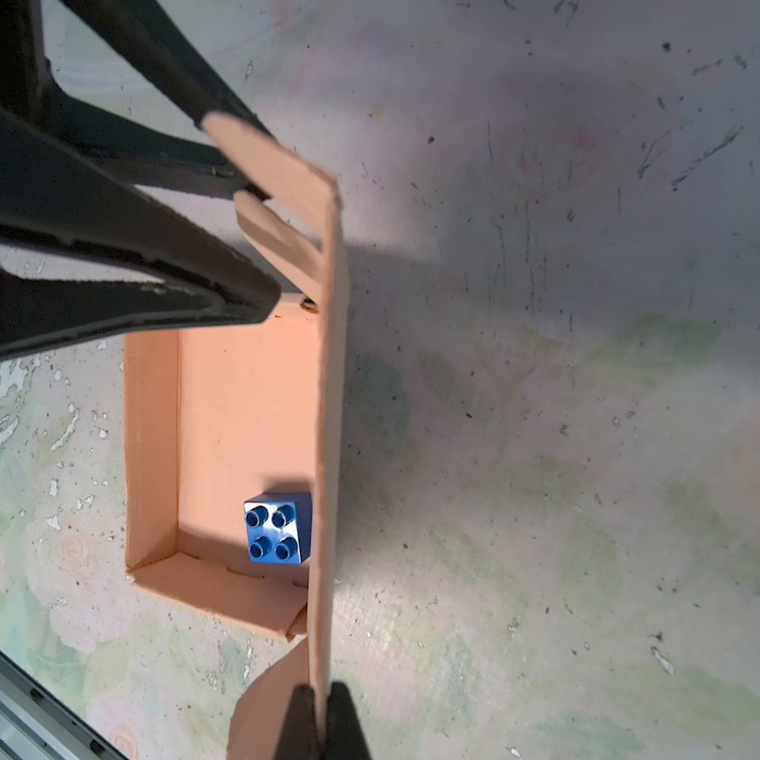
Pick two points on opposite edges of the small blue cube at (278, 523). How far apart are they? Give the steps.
Actual size ~ 3.8 cm
Edges: (278, 492), (278, 564)
Size in the image = 564 - 492 = 72 px
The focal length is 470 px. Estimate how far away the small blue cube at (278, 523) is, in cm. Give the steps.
Distance from the camera = focal length * actual size / size in the image = 470 * 3.8 / 72 = 24.8 cm
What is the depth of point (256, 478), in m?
0.280
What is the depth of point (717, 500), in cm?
19.2
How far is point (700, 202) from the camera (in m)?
0.190
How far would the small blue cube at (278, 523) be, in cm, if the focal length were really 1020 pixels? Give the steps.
Distance from the camera = focal length * actual size / size in the image = 1020 * 3.8 / 72 = 53.8 cm
